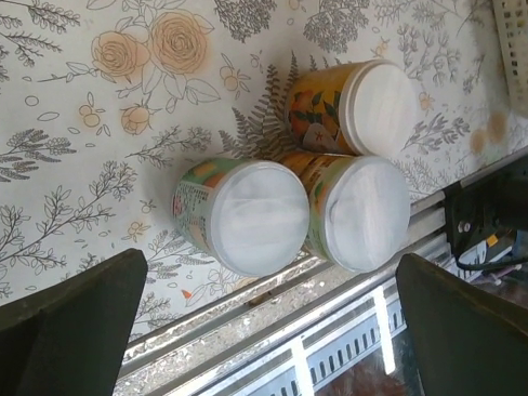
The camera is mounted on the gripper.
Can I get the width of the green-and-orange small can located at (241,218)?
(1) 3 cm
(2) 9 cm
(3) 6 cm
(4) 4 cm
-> 3
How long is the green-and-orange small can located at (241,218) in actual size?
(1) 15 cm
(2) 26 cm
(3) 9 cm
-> 3
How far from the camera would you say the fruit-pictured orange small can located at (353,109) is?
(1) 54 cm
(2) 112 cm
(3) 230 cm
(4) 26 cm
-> 4
